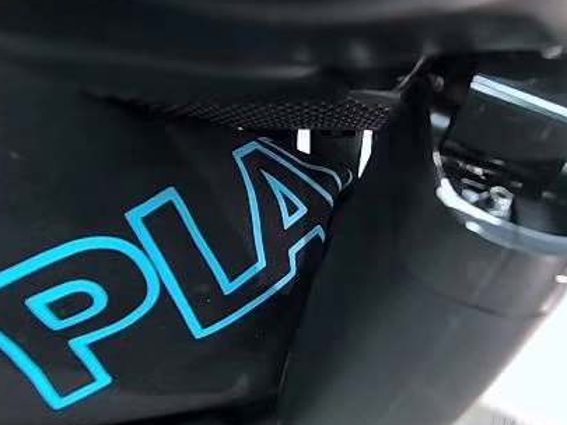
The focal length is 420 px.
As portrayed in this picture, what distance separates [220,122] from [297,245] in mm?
29

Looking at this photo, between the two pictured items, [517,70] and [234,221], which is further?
[234,221]

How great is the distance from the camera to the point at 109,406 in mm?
80

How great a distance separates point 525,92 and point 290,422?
80 millimetres

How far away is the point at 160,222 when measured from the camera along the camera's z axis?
81 millimetres

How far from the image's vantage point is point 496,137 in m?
0.061

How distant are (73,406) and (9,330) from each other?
1.7 centimetres

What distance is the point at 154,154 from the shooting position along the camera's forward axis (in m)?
0.082

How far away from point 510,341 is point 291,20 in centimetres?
6.1

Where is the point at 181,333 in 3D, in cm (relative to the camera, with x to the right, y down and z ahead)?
(-1.9, 2.3, 8.1)

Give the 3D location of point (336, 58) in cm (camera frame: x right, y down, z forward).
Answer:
(0.7, -2.0, 5.4)

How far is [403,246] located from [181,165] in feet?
0.145

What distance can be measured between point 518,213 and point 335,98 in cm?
3.5

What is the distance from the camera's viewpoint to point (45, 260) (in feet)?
0.252

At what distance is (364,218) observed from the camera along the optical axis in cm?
7.6

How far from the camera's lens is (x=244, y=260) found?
8.4cm

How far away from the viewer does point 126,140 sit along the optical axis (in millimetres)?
83

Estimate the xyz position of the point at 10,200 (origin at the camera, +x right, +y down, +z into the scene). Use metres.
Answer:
(-0.048, -0.002, 0.079)

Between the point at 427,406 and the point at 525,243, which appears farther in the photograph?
the point at 427,406

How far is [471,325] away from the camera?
2.68 inches
